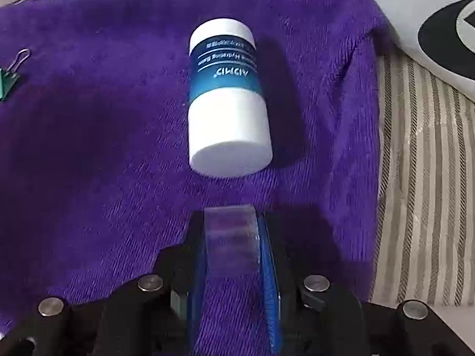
What does the blue-and-white balm bottle measure across?
1.3 inches.
Let me know the depth of the blue-and-white balm bottle.
5.2 inches.
